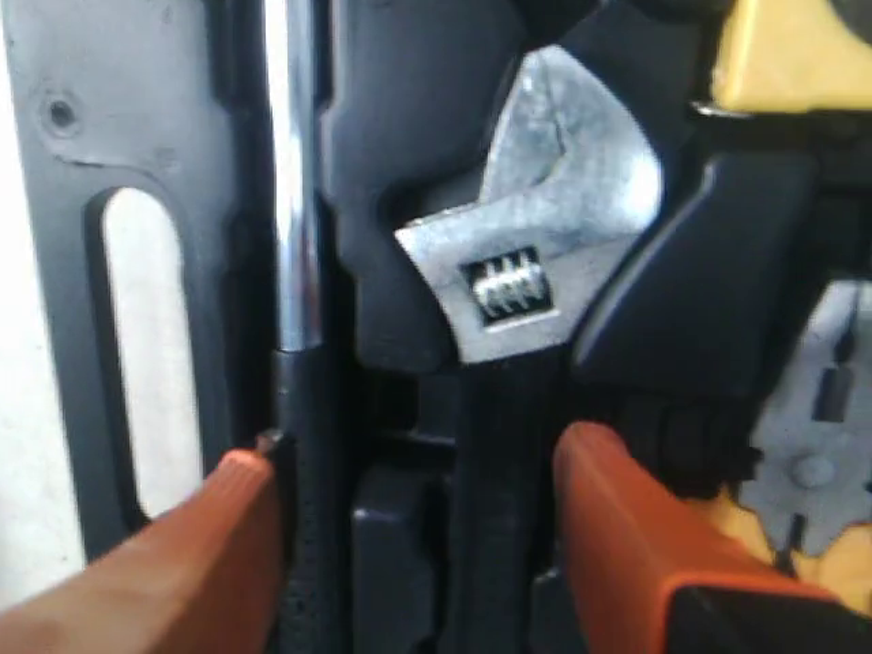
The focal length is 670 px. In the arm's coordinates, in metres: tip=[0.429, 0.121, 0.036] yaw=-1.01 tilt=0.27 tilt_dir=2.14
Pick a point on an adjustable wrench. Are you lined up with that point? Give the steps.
Adjustable wrench: pixel (532, 273)
Where the gripper would land: (463, 407)
Error right in the picture ≈ 0.012 m
Error up in the picture ≈ 0.033 m
Picture right, in the arm's axes = (cos(yaw), sin(yaw)) = (cos(-1.01), sin(-1.01)) = (0.532, -0.847)
Picture up, in the arm's axes = (-sin(yaw), cos(yaw)) = (0.847, 0.532)
Move = error right × picture right + error up × picture up = 0.012 × (0.532, -0.847) + 0.033 × (0.847, 0.532) = (0.034, 0.007) m
Goal = tip + move = (0.429, 0.121) + (0.034, 0.007) = (0.463, 0.128) m
Length of the move = √(0.034² + 0.007²) = 0.035 m
Lined up (within 0.02 m)? 0.035 ≥ 0.02, so no
